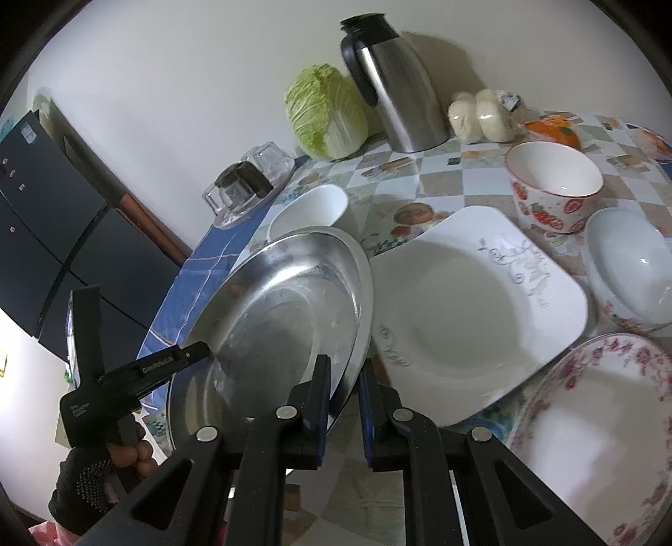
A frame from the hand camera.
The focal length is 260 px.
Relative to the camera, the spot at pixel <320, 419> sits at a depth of 7.7 centimetres.
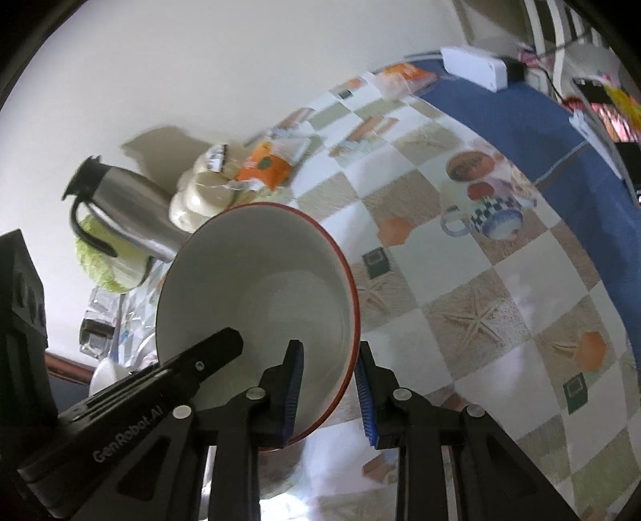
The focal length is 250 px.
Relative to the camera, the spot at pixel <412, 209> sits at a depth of 20.3 centimetres.
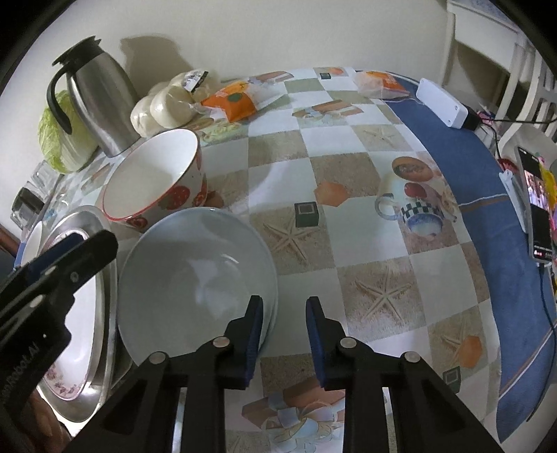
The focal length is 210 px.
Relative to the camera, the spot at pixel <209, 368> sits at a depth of 6.2 centimetres.
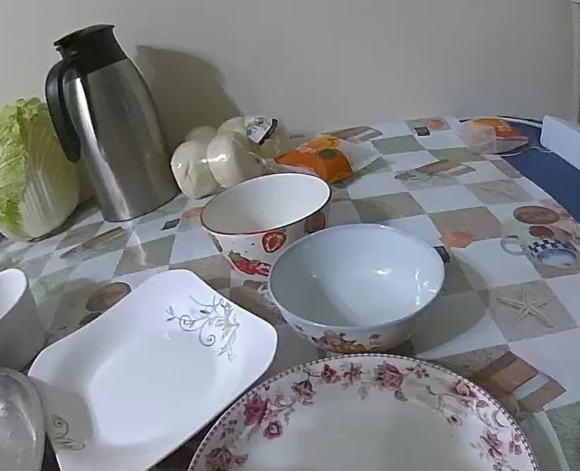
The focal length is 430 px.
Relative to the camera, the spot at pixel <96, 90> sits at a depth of 49.8 centimetres.
